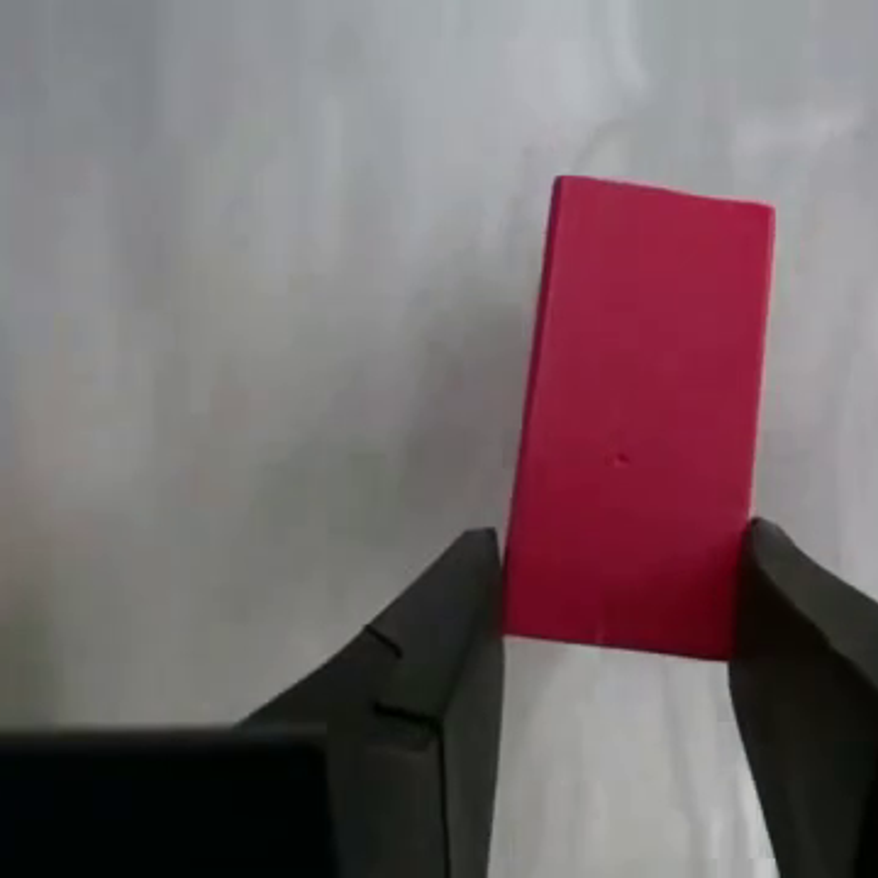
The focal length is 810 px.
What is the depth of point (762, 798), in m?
0.09
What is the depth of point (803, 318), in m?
0.14
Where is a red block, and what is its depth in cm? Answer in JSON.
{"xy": [649, 337], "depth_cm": 9.8}
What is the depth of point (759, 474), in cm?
14.2
